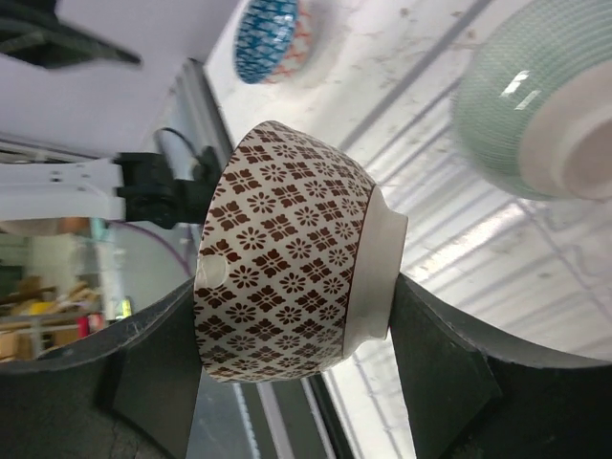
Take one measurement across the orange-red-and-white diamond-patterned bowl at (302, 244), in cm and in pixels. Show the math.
Real size ≈ 9.2 cm
Edge pixels: (275, 380), (323, 143)
Apparent size = sqrt((323 - 275)^2 + (380 - 143)^2) = 242 px
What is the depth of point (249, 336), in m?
0.123
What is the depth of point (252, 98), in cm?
53.2
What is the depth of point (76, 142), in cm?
76.0
